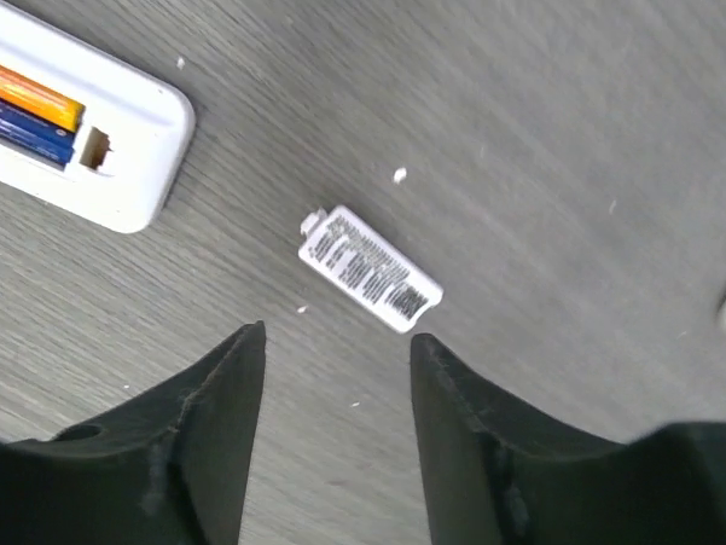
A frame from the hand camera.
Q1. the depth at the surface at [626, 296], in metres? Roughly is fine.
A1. 0.21m

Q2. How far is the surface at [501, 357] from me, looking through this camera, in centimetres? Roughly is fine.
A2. 22cm

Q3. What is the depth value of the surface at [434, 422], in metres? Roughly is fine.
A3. 0.11m

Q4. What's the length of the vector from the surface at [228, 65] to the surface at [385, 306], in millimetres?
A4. 101mm

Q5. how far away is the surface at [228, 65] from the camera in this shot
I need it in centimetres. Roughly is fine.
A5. 17cm

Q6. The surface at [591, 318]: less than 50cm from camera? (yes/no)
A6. yes

